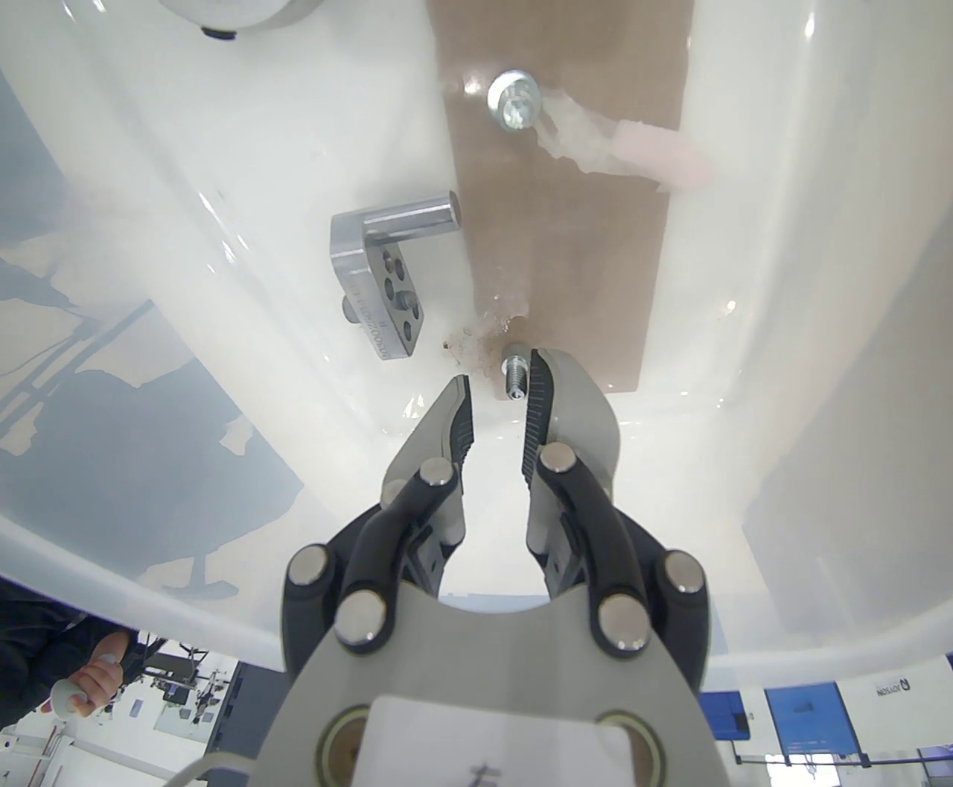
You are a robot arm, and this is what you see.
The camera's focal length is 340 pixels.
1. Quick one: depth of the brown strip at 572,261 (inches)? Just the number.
4.6
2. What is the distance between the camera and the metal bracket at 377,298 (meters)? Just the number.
0.099
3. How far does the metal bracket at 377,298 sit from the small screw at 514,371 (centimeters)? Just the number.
5.7
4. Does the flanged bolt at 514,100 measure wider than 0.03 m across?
no
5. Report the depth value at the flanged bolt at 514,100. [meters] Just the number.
0.087
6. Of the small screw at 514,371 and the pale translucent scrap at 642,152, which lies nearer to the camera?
pale translucent scrap
